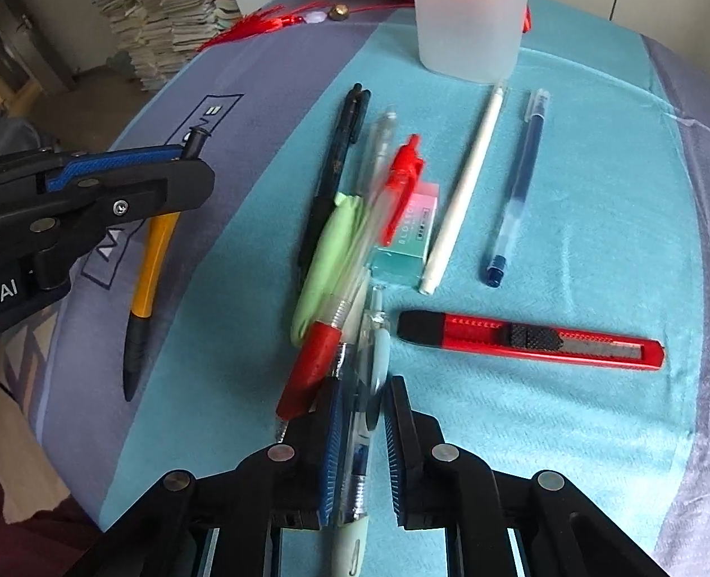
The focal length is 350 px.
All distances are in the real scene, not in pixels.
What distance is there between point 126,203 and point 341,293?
0.082 metres

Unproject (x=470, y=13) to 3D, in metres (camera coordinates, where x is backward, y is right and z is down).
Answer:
(-0.139, 0.062, -0.153)

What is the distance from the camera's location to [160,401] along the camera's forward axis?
13.8 centimetres

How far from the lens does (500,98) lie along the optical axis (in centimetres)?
17.1

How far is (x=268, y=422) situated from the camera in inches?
5.03

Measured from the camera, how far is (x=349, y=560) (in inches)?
3.90

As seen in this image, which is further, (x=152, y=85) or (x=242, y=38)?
(x=152, y=85)

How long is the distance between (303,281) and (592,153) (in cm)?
17.4

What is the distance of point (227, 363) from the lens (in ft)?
0.459

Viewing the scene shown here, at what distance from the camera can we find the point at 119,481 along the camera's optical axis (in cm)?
12.6

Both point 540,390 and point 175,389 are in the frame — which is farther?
point 175,389

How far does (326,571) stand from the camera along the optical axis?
0.330 ft

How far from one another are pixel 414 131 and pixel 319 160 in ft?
0.179

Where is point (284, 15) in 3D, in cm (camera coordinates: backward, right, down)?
(-26.9, -7.5, -28.1)

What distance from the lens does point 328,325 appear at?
0.399 ft

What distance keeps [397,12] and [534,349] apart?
30.0 centimetres

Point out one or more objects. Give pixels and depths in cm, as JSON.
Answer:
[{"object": "black pen", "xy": [333, 177], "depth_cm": 16.2}, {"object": "red box cutter", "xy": [532, 340], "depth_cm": 11.6}, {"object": "white pen", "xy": [468, 189], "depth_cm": 14.8}, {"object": "eraser", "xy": [406, 245], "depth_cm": 13.6}, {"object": "teal cloth", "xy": [566, 447], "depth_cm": 10.2}, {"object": "green pen", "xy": [324, 262], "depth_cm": 13.5}]

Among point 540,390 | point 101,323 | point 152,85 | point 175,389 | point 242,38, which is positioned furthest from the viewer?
point 152,85
